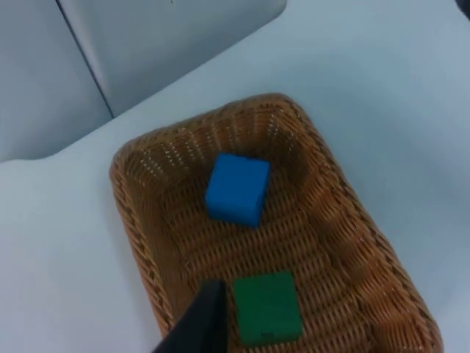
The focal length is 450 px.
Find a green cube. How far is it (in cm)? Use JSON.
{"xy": [268, 307], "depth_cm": 35.8}
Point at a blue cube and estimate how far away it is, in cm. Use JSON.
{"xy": [237, 187], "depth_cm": 40.6}
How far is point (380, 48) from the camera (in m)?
0.56
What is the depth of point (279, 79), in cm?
53.8
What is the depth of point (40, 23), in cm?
40.8
